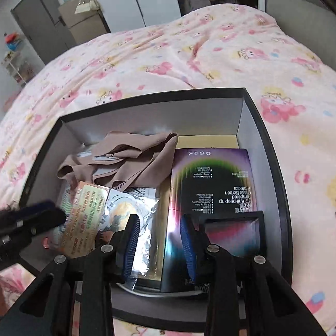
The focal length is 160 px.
[request] Let me know the depth of the orange-green card near (83, 215).
[reply] 184 millimetres
[request] Is the black box near (273, 156) nearer to the camera than the pink patterned blanket near (213, 52), or the other way round?
[reply] The black box
[request] Along the viewing direction, how far away is the purple screen-protector box near (213, 186)?
[reply] 180 millimetres
[request] Quick one: depth of the beige cloth near (125, 160)?
[reply] 199 millimetres
[request] For this image, determine the depth of the spot at (219, 76).
[reply] 300 millimetres
